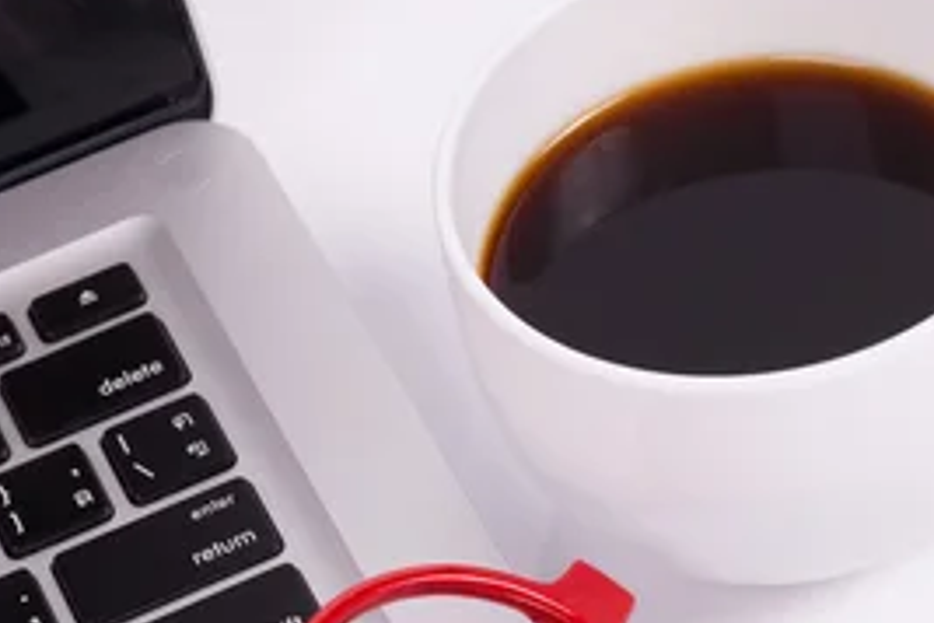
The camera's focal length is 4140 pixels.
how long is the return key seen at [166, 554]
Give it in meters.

0.030

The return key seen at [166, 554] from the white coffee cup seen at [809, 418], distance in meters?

0.097

